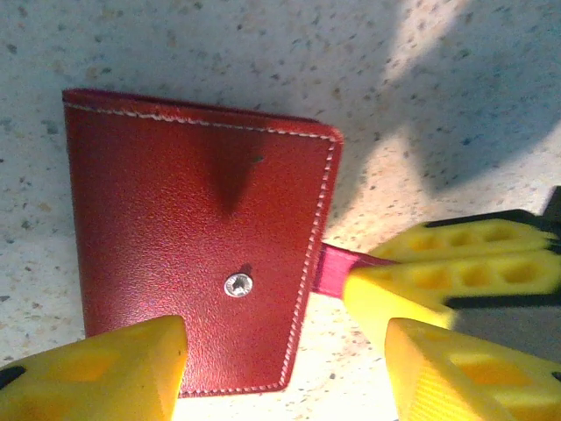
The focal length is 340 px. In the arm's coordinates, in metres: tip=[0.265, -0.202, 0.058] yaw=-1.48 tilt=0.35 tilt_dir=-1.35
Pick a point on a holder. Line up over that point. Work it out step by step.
Holder: at (193, 227)
Where the gripper would land: (262, 288)
Offset right in the picture ≈ -0.020 m
Offset up in the picture ≈ 0.025 m
Picture right, in the arm's axes = (cos(yaw), sin(yaw)) = (cos(-1.48), sin(-1.48)) = (0.091, -0.996)
Picture up, in the arm's axes = (-sin(yaw), cos(yaw)) = (0.996, 0.091)
Move = offset right × picture right + offset up × picture up = -0.020 × (0.091, -0.996) + 0.025 × (0.996, 0.091) = (0.023, 0.022) m
Goal = tip + move = (0.265, -0.202) + (0.023, 0.022) = (0.288, -0.180) m
Length of the move = √(0.023² + 0.022²) = 0.032 m
Already lined up (within 0.02 m)? 0.032 ≥ 0.02, so no
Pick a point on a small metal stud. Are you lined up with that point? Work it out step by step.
Small metal stud: at (237, 283)
Where the gripper would land: (262, 288)
Offset right in the picture ≈ -0.009 m
Offset up in the picture ≈ 0.004 m
Picture right, in the arm's axes = (cos(yaw), sin(yaw)) = (cos(-1.48), sin(-1.48)) = (0.091, -0.996)
Picture up, in the arm's axes = (-sin(yaw), cos(yaw)) = (0.996, 0.091)
Move = offset right × picture right + offset up × picture up = -0.009 × (0.091, -0.996) + 0.004 × (0.996, 0.091) = (0.003, 0.009) m
Goal = tip + move = (0.265, -0.202) + (0.003, 0.009) = (0.268, -0.193) m
Length of the move = √(0.003² + 0.009²) = 0.009 m
Lined up (within 0.02 m)? 0.009 < 0.02, so yes
